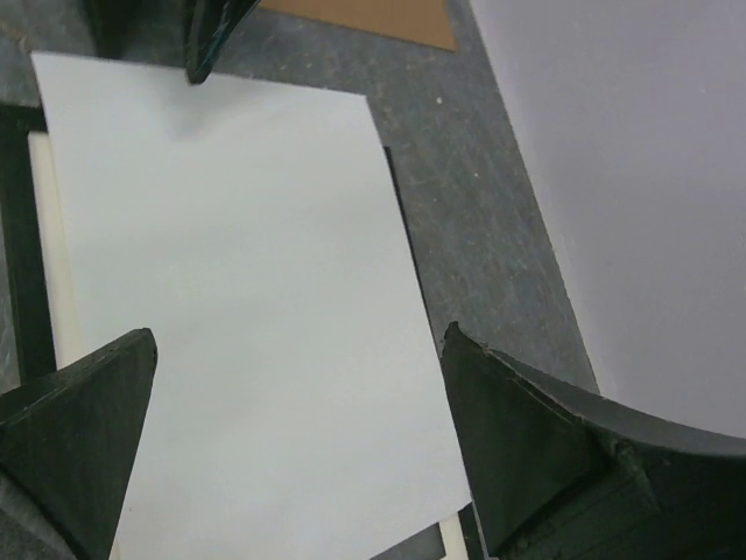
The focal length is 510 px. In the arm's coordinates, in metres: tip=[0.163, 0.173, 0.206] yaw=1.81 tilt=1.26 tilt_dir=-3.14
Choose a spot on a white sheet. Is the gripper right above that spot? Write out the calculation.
White sheet: at (234, 233)
Going straight down, the gripper lands at: (110, 387)
Gap right in the picture ≈ 0.079 m
Gap up in the picture ≈ 0.119 m
Picture right, in the arm's axes = (cos(yaw), sin(yaw)) = (cos(1.81), sin(1.81)) = (-0.237, 0.972)
Picture up, in the arm's axes = (-sin(yaw), cos(yaw)) = (-0.972, -0.237)
Move = gap right × picture right + gap up × picture up = 0.079 × (-0.237, 0.972) + 0.119 × (-0.972, -0.237) = (-0.134, 0.049) m
New position = tip + move = (0.163, 0.173) + (-0.134, 0.049) = (0.029, 0.222) m
Length of the move = √((-0.134)² + 0.049²) = 0.143 m
Lined up (within 0.02 m)? 0.143 ≥ 0.02, so no
